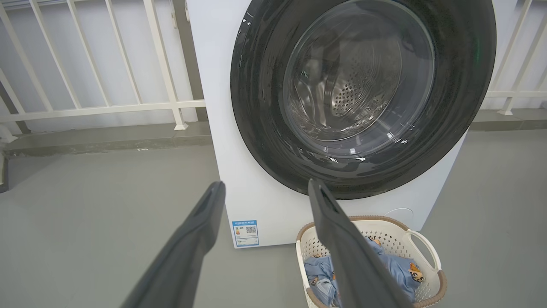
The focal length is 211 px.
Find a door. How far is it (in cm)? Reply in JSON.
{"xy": [466, 85], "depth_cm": 36.9}
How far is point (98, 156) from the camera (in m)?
1.143
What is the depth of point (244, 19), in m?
0.315
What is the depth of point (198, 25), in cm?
33.3
